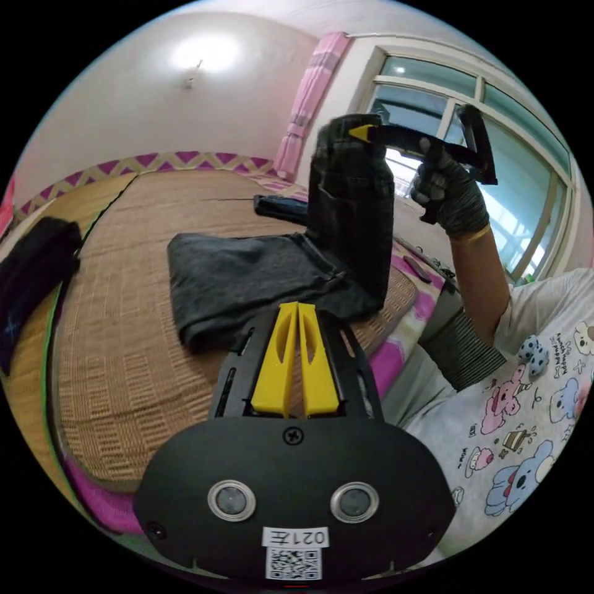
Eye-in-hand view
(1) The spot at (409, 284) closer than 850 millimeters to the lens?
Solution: Yes.
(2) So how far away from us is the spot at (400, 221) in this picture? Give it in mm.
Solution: 1110 millimeters.
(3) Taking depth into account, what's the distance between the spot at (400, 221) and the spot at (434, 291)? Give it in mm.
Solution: 748 millimeters.
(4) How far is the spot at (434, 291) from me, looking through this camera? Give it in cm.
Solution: 63.5 centimeters.
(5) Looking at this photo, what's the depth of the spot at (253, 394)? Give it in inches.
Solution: 2.6 inches.
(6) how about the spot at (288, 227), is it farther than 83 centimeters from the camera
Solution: No.
